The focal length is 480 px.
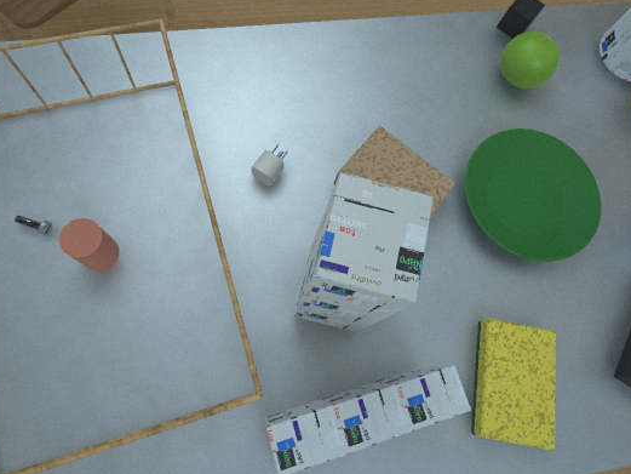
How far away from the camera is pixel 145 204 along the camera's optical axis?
0.514 metres

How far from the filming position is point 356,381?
48.7cm

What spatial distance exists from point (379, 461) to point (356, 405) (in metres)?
0.121

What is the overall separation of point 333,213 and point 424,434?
11.06 inches

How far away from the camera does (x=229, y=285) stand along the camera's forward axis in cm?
39.4

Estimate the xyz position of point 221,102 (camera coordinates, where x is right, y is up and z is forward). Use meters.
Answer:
(-0.111, 0.158, 0.559)

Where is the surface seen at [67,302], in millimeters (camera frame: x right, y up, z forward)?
(-247, -65, 477)

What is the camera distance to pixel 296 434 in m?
0.373

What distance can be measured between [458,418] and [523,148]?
0.319 metres

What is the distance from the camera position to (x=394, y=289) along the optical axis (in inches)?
12.19

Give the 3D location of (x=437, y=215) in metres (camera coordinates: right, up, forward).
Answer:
(0.140, 0.025, 0.548)

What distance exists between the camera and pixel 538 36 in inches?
22.14

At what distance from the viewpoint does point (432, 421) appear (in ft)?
1.270

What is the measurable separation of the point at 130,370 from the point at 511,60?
1.794 feet

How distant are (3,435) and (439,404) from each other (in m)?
0.389

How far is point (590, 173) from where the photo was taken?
1.836ft

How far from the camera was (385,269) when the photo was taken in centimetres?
31.3
